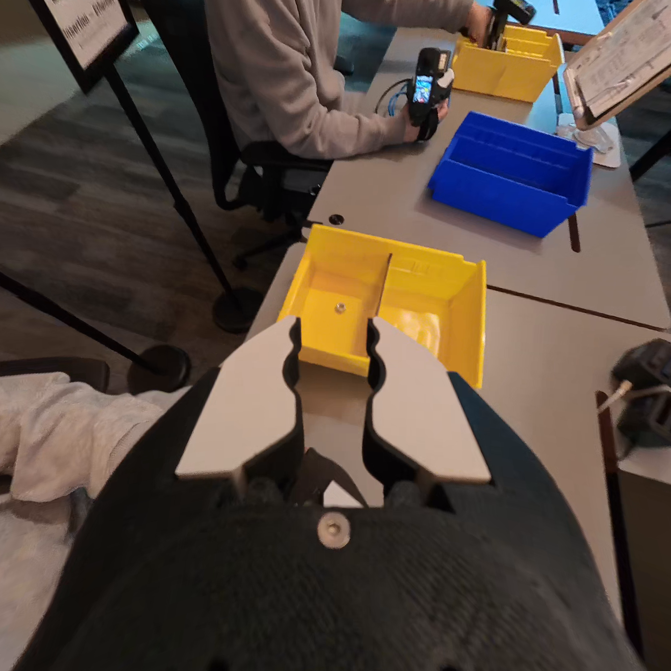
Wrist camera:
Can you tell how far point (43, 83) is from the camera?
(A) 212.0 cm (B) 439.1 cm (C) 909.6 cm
A
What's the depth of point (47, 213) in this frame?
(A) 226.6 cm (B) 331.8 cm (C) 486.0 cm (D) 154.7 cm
D
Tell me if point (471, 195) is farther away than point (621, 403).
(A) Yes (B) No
A
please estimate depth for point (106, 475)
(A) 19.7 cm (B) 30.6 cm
B
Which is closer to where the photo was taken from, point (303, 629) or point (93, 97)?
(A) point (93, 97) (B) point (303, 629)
B
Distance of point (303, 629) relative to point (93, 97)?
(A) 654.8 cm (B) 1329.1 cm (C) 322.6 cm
C
